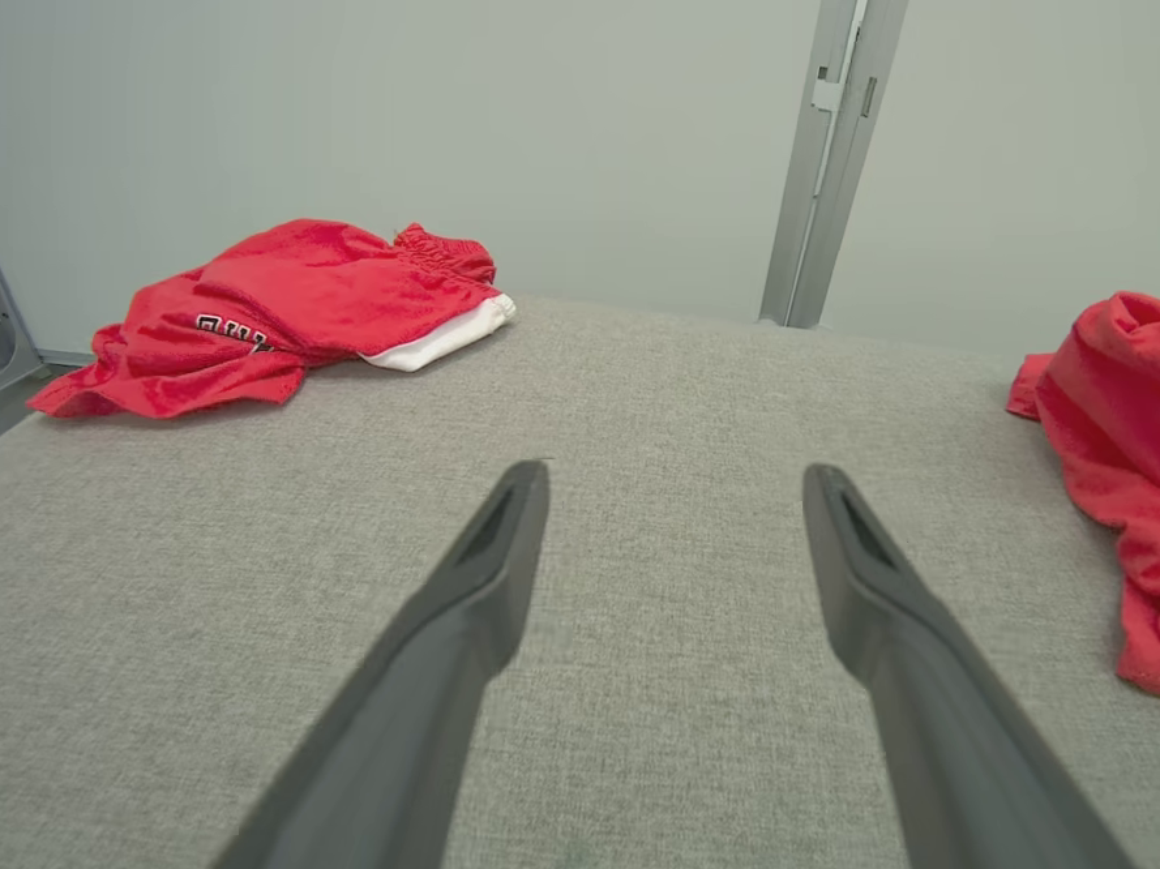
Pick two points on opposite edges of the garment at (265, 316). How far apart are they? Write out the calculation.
Actual size ≈ 23.4 cm
Edge pixels: (96, 358), (492, 262)
Size in pixels = √((492 - 96)² + (358 - 262)²) = 407 px
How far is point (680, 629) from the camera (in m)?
0.210
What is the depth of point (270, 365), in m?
0.300
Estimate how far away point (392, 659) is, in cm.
6.7
